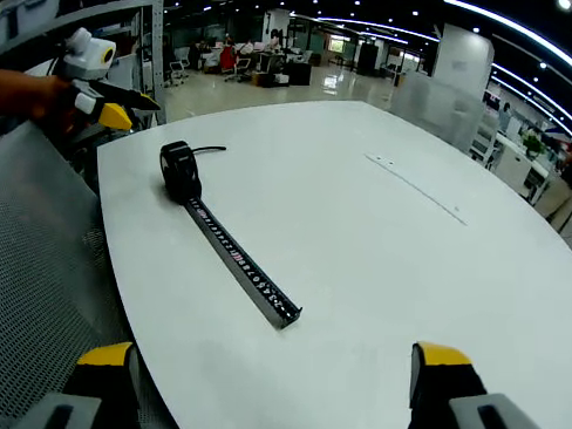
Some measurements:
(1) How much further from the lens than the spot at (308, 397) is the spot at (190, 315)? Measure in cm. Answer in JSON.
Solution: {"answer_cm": 5.0}
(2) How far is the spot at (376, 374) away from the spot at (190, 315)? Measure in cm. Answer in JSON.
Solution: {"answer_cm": 20.8}
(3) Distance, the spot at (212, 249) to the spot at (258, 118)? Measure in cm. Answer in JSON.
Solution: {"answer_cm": 51.8}
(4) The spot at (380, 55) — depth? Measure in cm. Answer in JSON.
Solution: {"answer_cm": 524.7}
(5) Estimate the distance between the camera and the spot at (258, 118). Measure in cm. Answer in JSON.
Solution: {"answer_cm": 70.6}
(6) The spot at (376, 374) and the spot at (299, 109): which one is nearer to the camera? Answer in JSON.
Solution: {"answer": "spot at (376, 374)"}
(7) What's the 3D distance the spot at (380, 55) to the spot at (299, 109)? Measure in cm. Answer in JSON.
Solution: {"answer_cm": 635.5}
